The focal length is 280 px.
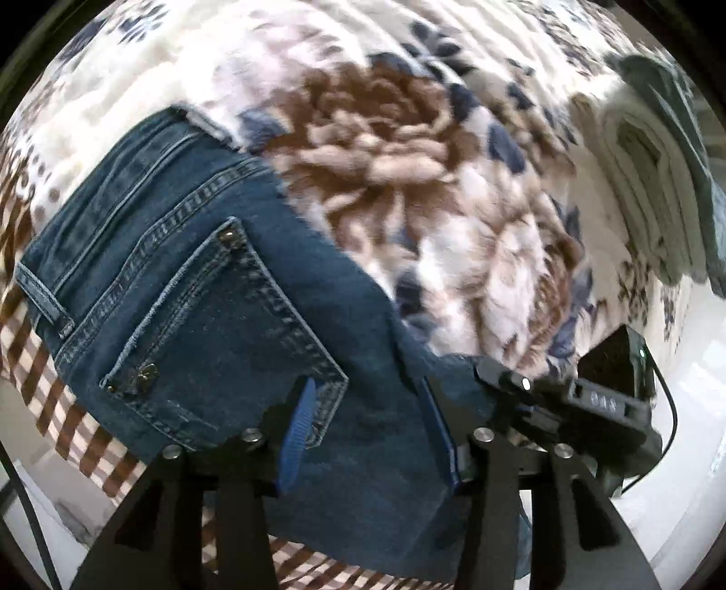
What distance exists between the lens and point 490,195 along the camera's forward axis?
19.1 cm

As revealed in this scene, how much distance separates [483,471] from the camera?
0.061m

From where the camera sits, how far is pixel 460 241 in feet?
0.628

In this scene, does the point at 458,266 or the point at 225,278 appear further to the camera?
the point at 458,266

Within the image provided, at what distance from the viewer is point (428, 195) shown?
182 millimetres

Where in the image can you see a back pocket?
[227, 336]

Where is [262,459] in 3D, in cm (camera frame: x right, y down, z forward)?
(-2.8, 4.1, 6.6)

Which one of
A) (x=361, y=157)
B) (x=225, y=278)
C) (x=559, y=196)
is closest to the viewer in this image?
(x=225, y=278)

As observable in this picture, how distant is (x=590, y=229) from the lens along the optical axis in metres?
0.238

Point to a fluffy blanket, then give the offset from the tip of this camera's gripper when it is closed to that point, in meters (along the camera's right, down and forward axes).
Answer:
(409, 150), offset (0.032, -0.147, 0.042)

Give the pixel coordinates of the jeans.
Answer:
(191,291)

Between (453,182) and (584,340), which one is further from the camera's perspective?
(584,340)

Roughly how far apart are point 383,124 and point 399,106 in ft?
0.078

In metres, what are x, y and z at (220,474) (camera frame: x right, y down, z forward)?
(-0.039, 0.044, 0.059)

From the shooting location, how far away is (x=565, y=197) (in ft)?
0.721

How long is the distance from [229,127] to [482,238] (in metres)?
0.198

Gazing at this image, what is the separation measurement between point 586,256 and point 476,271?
17.5cm

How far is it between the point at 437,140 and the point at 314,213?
0.356 ft

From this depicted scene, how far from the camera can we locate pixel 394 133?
0.169 m

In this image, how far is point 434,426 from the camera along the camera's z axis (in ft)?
0.292
